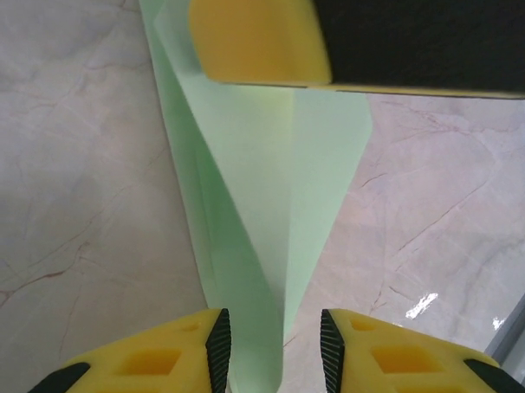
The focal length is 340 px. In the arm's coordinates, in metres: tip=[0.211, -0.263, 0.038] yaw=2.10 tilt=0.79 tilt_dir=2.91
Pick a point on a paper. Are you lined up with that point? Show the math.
Paper: pixel (266, 157)
Spot straight below the gripper: (231, 308)
Offset right in the image ≈ 0.012 m
Offset up in the image ≈ 0.052 m
Image right, in the arm's axes = (cos(yaw), sin(yaw)) = (cos(2.10), sin(2.10)) = (-0.505, 0.863)
Image up, in the arm's axes = (-sin(yaw), cos(yaw)) = (-0.863, -0.505)
Move = offset right * image right + offset up * image up = 0.012 * (-0.505, 0.863) + 0.052 * (-0.863, -0.505) = (-0.051, -0.016) m
New position = tip + move = (0.211, -0.263) + (-0.051, -0.016) = (0.160, -0.279) m
Distance to move = sqrt((-0.051)^2 + (-0.016)^2) = 0.053 m
Lined up (within 0.02 m)? 0.053 >= 0.02, so no
